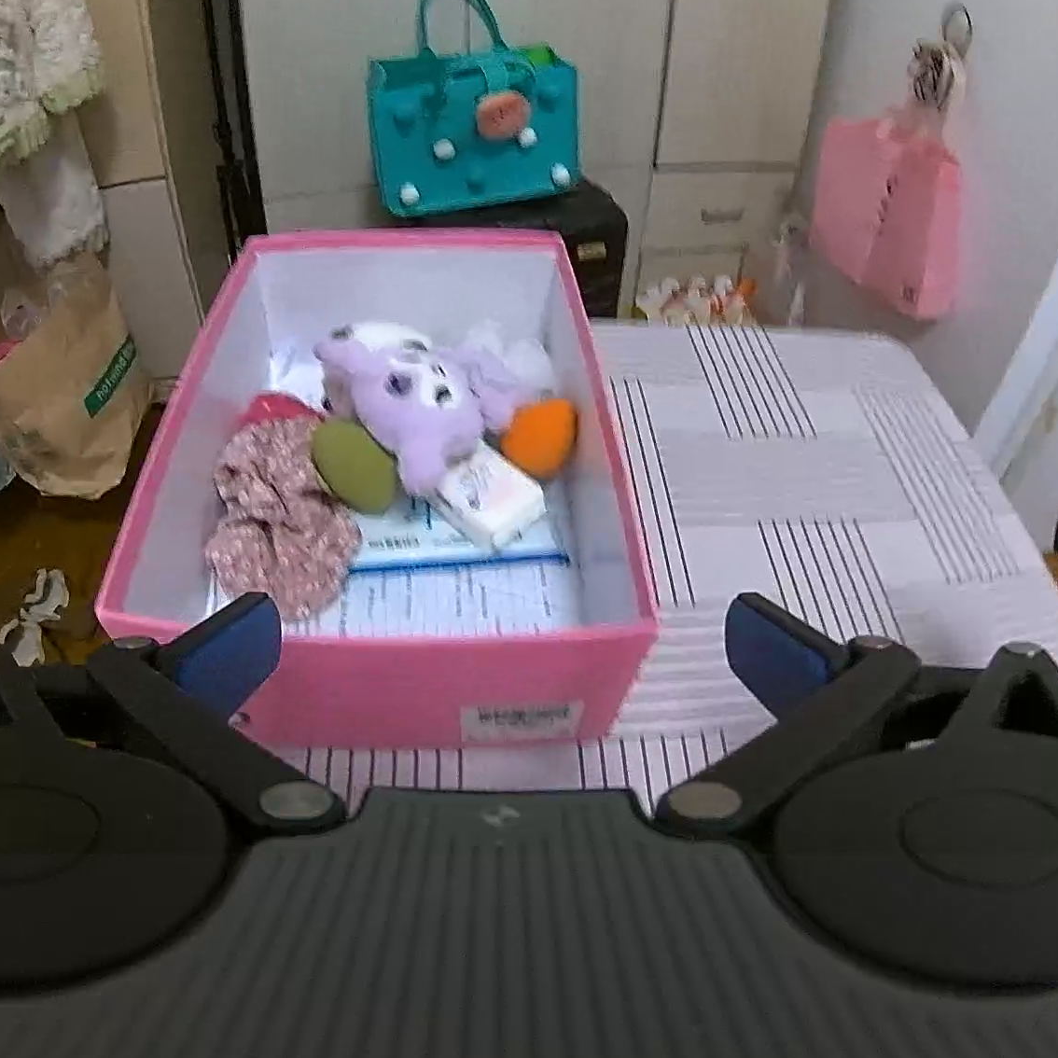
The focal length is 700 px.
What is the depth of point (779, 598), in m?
0.366
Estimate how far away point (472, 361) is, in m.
0.392
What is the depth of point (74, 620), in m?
1.020
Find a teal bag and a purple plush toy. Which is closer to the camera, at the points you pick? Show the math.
Teal bag: at (466, 132), depth ~ 89.8 cm
Purple plush toy: at (419, 406), depth ~ 34.5 cm
Comparison: 34.5 < 89.8
Answer: purple plush toy
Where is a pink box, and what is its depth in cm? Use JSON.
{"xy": [403, 692], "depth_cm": 24.7}
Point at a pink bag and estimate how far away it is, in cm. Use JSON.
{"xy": [885, 220], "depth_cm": 96.6}
